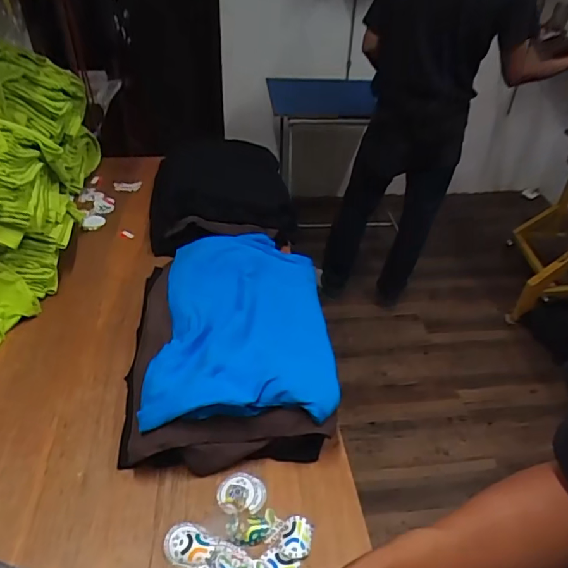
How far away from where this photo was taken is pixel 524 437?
6.097 feet

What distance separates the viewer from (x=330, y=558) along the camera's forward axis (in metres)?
0.681

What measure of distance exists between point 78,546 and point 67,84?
1.065 metres

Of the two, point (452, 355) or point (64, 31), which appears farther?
point (452, 355)

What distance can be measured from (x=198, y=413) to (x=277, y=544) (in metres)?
0.216

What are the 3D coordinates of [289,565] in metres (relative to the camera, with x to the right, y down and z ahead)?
(0.007, 0.384, 0.674)

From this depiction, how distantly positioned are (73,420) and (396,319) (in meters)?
1.719

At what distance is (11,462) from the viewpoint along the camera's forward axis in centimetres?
77.2

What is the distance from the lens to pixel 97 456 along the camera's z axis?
2.555 ft

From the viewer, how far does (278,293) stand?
1078 millimetres

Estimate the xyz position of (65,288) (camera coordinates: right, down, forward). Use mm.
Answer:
(-489, 9, 1107)

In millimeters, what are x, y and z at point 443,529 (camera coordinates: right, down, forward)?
(122, 189, 381)

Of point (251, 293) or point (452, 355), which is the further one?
point (452, 355)

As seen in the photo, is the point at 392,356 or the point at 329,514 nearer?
the point at 329,514

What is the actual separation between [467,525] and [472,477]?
4.856 feet

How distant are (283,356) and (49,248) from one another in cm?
57.2

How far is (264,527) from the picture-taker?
0.708 metres

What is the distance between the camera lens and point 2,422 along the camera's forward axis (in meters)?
0.832

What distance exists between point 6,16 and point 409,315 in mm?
1903

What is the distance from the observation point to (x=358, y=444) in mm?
1745

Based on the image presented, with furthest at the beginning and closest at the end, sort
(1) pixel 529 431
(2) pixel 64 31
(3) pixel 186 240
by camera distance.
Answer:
(1) pixel 529 431 → (2) pixel 64 31 → (3) pixel 186 240

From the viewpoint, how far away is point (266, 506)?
2.414 feet

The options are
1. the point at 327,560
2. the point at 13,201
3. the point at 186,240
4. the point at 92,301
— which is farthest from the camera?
the point at 186,240
